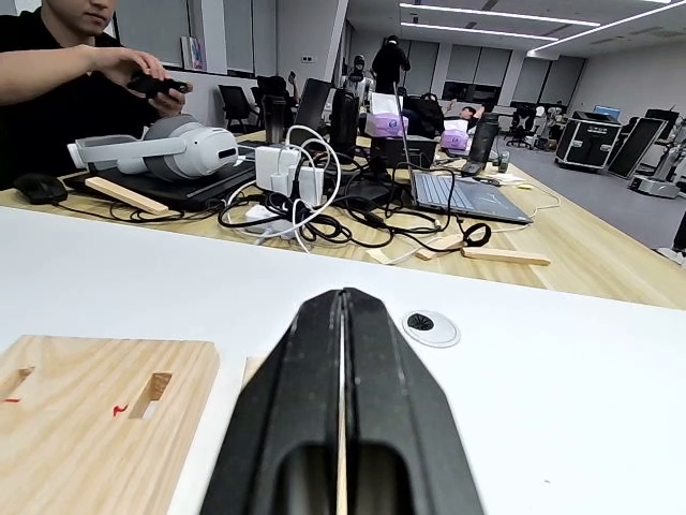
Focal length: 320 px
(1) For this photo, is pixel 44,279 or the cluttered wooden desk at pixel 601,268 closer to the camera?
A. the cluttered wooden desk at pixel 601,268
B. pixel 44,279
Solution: B.
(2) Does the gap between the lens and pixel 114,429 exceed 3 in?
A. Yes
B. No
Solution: A.
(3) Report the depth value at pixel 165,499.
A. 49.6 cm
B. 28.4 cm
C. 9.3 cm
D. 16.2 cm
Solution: D.
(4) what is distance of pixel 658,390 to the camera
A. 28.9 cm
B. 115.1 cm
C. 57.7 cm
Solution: A.
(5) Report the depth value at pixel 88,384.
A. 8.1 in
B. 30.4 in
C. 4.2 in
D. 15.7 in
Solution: A.
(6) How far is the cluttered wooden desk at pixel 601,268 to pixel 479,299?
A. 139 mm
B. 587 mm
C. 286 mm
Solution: C.
